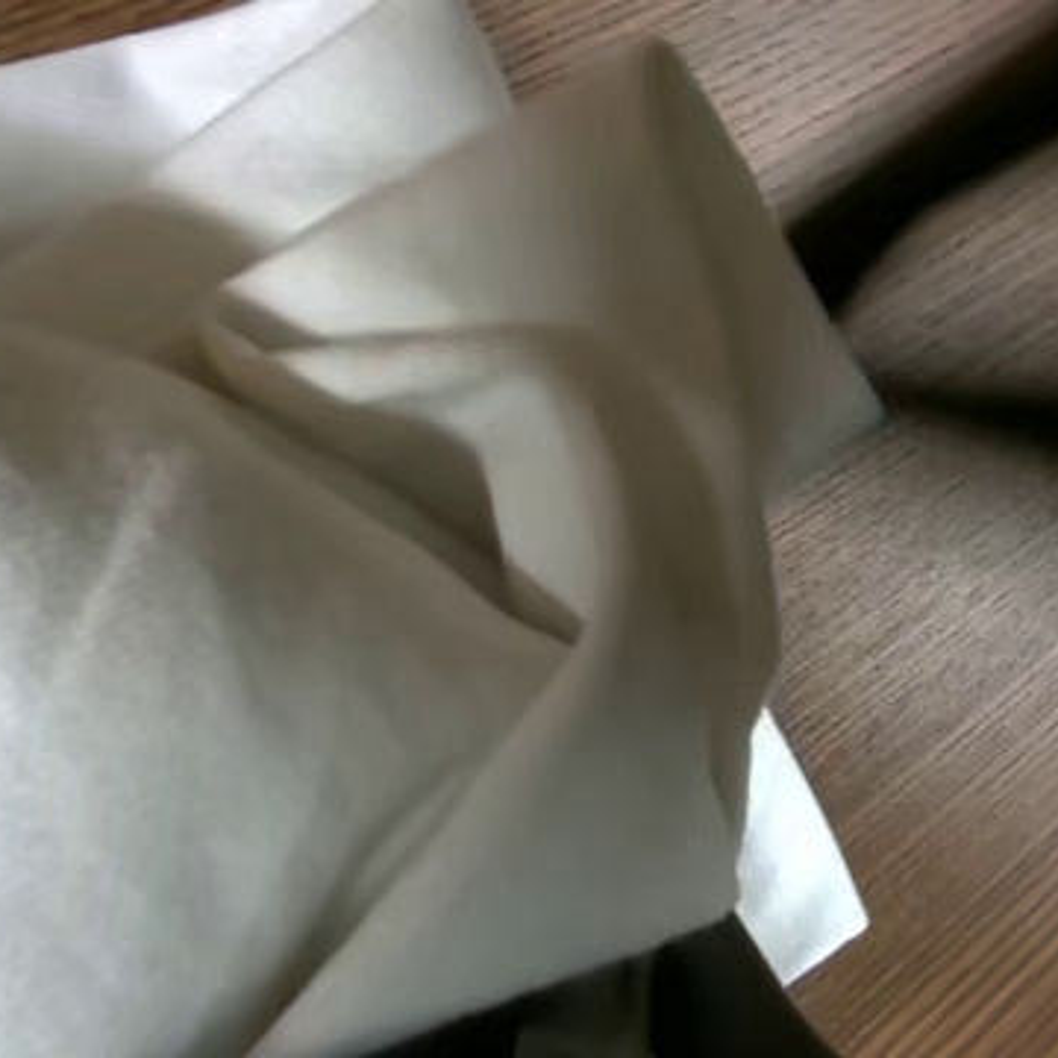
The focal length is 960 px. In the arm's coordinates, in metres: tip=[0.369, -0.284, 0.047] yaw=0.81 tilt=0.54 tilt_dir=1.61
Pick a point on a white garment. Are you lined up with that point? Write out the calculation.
White garment: at (218, 612)
Spot straight below the gripper: (446, 720)
Error right in the picture ≈ -0.033 m
Error up in the picture ≈ 0.026 m
Picture right, in the arm's axes = (cos(yaw), sin(yaw)) = (cos(0.81), sin(0.81)) = (0.689, 0.724)
Picture up, in the arm's axes = (-sin(yaw), cos(yaw)) = (-0.724, 0.689)
Move = error right × picture right + error up × picture up = -0.033 × (0.689, 0.724) + 0.026 × (-0.724, 0.689) = (-0.042, -0.006) m
New position = tip + move = (0.369, -0.284) + (-0.042, -0.006) = (0.327, -0.290) m
Distance to move = √((-0.042)² + (-0.006)²) = 0.042 m
Lined up (within 0.02 m)? 0.042 ≥ 0.02, so no
